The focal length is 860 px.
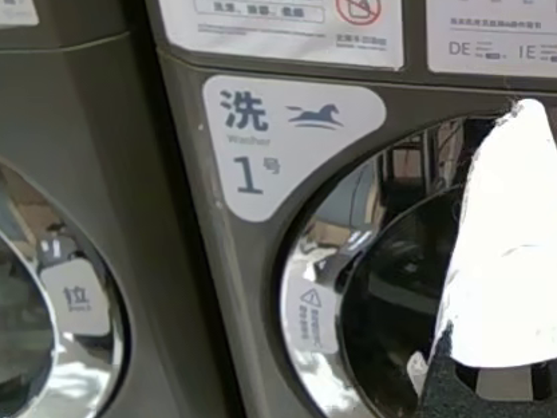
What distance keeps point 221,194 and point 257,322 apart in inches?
6.37

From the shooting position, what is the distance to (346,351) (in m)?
0.89

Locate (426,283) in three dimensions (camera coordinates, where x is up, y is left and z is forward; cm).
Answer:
(-6.9, -13.7, 80.3)

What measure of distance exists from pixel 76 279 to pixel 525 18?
1.767 feet

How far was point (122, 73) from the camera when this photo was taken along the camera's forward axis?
31.03 inches

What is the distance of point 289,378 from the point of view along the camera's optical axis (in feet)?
3.09

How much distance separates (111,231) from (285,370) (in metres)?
0.22

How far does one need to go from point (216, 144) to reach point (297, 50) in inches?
5.04

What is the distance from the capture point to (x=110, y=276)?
3.054 ft

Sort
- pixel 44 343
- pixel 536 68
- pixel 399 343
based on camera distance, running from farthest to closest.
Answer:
pixel 44 343
pixel 399 343
pixel 536 68

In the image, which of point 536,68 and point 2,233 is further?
point 2,233

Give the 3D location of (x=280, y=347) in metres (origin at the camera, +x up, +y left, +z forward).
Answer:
(-0.139, -0.006, 0.914)

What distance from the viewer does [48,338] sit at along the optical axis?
1012mm

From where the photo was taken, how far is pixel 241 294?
88.3 cm

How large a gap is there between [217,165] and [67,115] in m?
0.14

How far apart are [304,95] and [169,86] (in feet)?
0.42

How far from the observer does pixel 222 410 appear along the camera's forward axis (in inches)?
42.59

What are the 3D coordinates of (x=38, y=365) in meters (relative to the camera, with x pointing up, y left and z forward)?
(-0.168, 0.251, 1.042)

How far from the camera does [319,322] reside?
871 millimetres

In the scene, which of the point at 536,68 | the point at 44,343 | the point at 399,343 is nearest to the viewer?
the point at 536,68

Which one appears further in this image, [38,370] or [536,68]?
[38,370]

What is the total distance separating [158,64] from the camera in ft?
2.66
